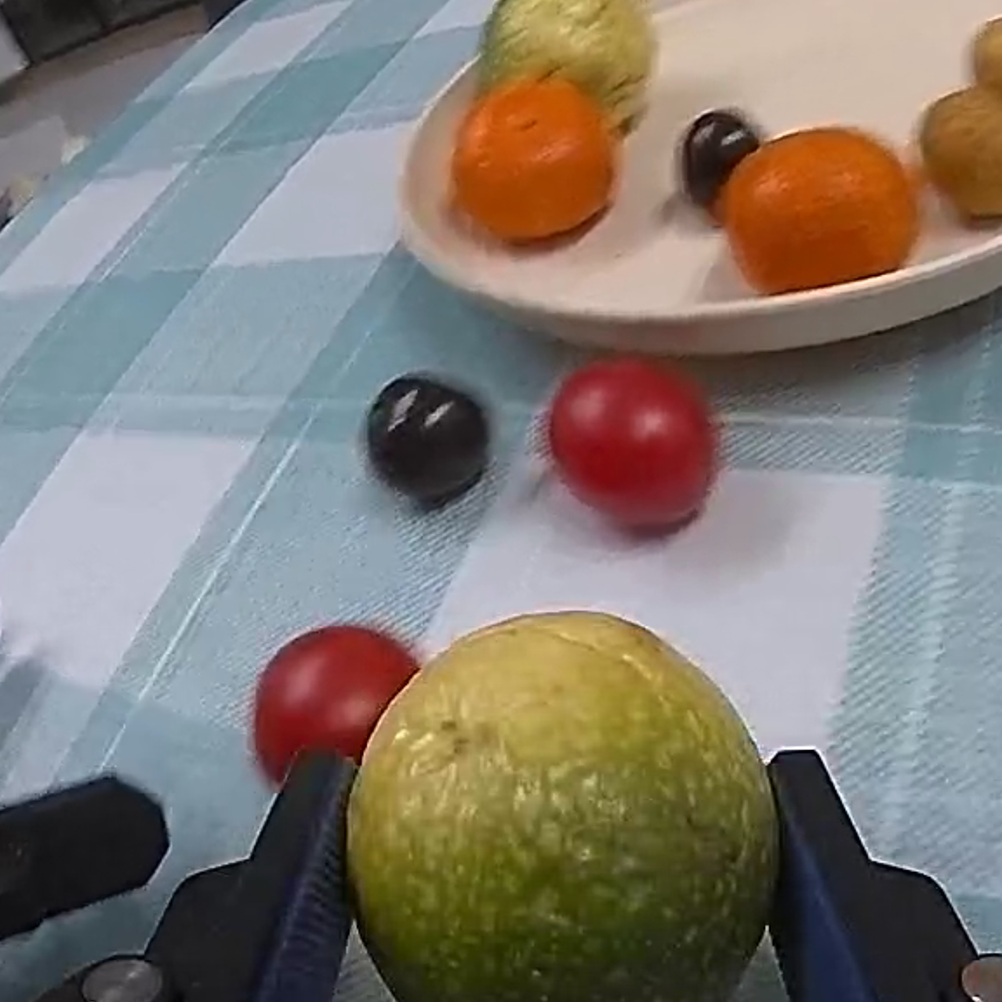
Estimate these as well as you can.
Quick one: the red fruit at (627, 428) narrower than 10 mm? (yes/no) no
the spot where the plate at (830, 20) is: what camera-relative move (left/right, up/down, forward/back) gets the red fruit at (627, 428) there? Give it in mm. right 74 mm, then up 141 mm, then forward 117 mm
